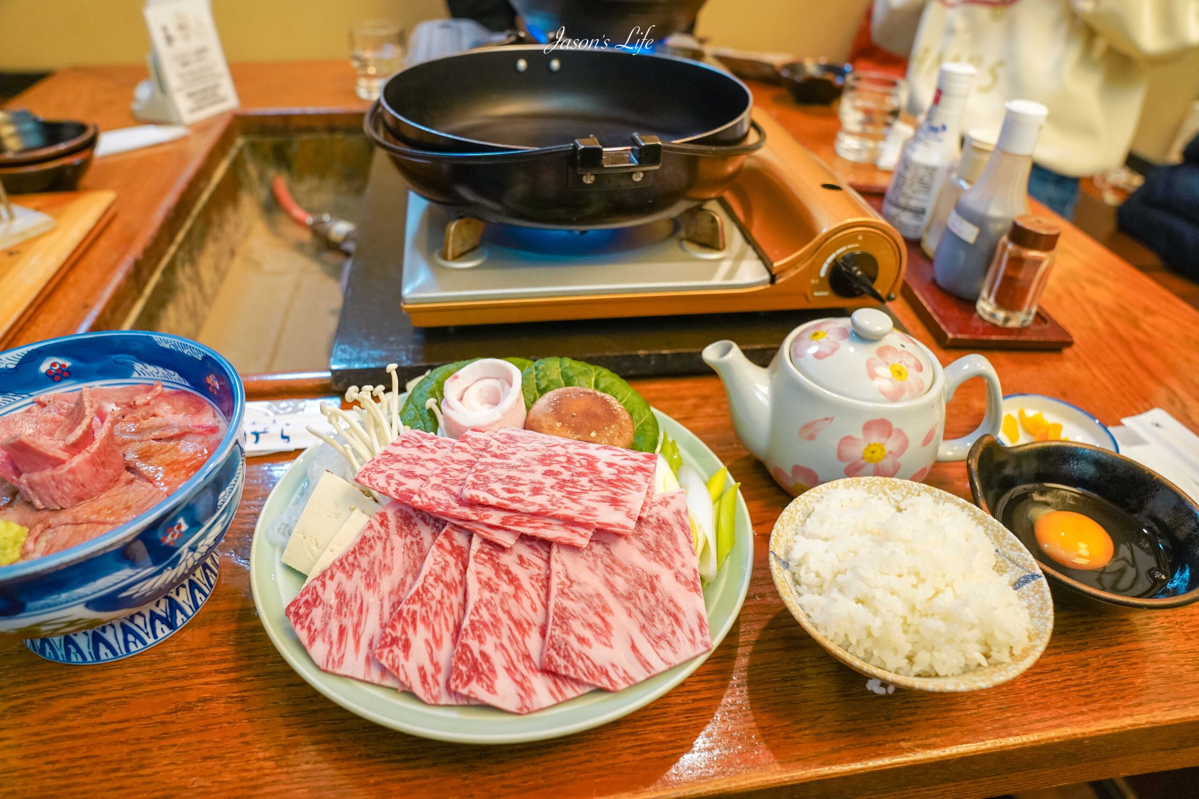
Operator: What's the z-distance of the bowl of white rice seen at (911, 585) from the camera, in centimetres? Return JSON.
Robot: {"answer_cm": 38.2}
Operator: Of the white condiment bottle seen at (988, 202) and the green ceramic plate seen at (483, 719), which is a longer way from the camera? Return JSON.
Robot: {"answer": "white condiment bottle"}
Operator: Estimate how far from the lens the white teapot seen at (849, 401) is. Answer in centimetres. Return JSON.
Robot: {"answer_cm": 44.4}
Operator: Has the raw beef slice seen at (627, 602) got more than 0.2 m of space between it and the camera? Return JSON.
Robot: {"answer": true}
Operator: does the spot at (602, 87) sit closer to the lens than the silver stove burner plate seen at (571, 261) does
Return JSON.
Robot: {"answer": false}
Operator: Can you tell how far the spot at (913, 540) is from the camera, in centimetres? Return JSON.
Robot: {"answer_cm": 39.3}
